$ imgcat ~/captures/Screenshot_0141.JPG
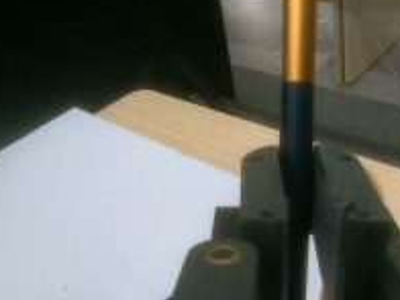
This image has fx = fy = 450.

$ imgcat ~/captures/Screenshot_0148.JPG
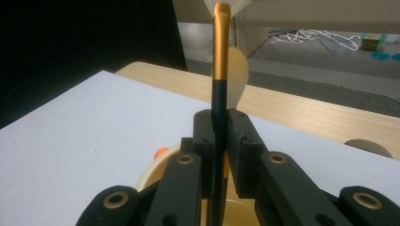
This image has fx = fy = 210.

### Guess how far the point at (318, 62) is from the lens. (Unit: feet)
5.0 feet

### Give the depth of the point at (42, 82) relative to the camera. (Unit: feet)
2.5 feet

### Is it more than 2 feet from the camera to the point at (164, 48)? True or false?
True

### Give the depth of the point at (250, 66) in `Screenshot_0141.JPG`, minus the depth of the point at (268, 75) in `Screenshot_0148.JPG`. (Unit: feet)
1.4 feet

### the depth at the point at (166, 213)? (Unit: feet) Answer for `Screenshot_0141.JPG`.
1.3 feet

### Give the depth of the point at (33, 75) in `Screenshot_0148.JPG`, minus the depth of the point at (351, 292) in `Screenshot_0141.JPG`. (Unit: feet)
2.2 feet

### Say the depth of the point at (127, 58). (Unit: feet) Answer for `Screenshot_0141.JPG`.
4.0 feet

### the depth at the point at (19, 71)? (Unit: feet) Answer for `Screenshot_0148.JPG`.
2.3 feet

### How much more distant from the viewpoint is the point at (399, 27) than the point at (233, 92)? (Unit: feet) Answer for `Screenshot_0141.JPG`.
1.0 feet

